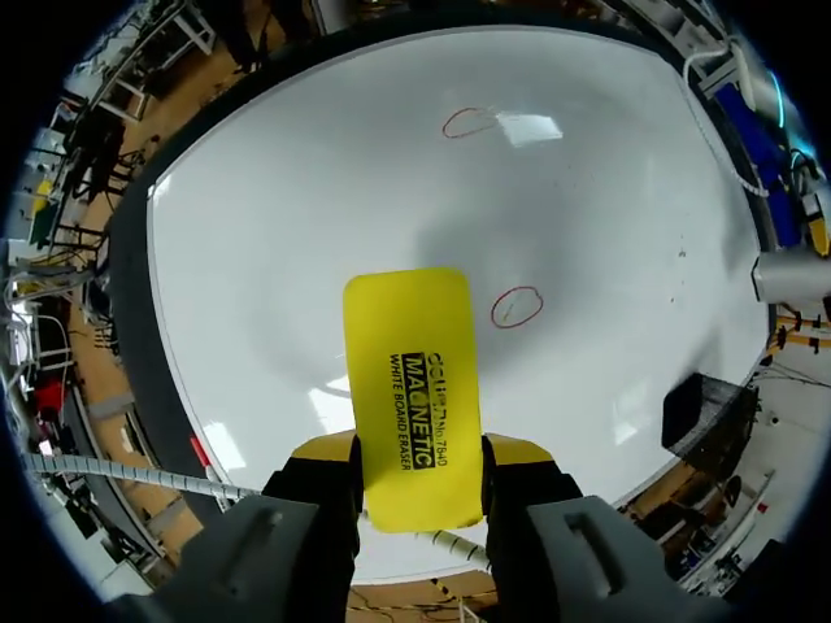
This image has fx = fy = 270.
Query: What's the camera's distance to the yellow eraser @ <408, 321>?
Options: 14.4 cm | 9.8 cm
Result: 9.8 cm
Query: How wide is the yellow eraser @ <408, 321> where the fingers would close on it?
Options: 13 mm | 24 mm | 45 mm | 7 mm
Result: 45 mm
